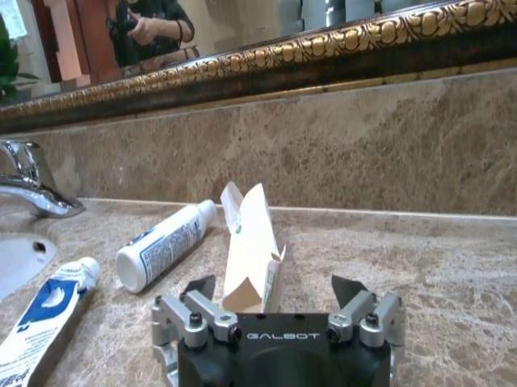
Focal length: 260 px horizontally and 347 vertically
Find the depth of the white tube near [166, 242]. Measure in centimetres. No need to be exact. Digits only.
29
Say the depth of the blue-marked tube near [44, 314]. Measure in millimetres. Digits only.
223
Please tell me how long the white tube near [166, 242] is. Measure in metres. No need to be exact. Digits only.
0.14
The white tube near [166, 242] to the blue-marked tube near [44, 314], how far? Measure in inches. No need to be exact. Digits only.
4
